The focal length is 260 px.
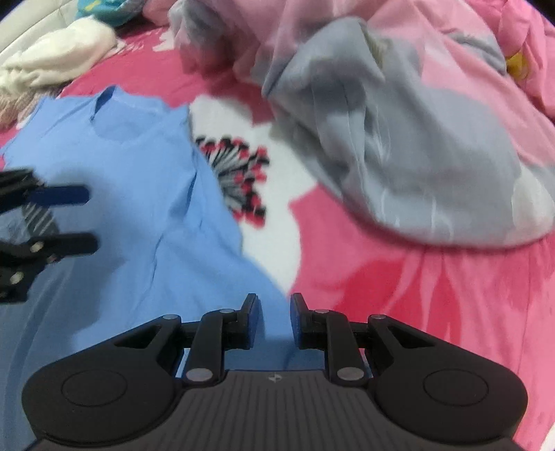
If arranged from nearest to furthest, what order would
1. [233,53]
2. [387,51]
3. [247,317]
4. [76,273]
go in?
[247,317] < [387,51] < [76,273] < [233,53]

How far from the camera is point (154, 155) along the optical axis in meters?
0.231

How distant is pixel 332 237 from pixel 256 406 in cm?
16.4

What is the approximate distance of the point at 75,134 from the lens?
27.6cm

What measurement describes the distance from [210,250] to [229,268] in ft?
0.070

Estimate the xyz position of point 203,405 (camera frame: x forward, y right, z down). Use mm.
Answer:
(44, -15, 34)

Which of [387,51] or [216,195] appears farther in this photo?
[216,195]

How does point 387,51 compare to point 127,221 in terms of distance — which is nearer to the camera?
point 387,51

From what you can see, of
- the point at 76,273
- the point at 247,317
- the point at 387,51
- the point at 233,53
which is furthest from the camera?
the point at 233,53

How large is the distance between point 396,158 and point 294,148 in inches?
3.92

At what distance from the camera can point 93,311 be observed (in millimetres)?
170

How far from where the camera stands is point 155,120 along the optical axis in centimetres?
25.6

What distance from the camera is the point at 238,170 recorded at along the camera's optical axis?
228 mm

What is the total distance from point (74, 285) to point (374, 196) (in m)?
0.258

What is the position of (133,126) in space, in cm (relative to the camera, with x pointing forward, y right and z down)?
(26.2, -17.2, -13.6)

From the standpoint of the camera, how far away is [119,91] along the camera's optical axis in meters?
0.302

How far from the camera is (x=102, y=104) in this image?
29.9 cm

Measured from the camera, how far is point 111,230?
0.659 ft

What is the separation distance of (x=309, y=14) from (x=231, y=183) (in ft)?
0.504

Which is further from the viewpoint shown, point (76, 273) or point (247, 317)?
point (76, 273)

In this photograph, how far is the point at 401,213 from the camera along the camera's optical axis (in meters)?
0.175

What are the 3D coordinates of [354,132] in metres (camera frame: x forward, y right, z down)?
(0.162, 0.053, -0.072)

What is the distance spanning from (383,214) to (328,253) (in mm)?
50
